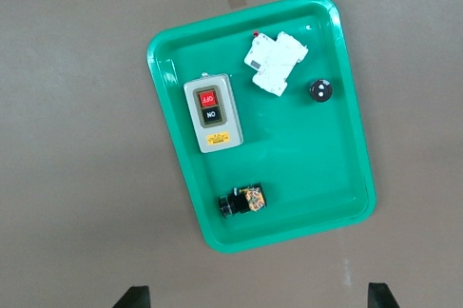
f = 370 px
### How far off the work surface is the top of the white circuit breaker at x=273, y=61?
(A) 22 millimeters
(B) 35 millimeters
(B)

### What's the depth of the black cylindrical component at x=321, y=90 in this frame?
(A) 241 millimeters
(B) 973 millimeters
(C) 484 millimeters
(C)

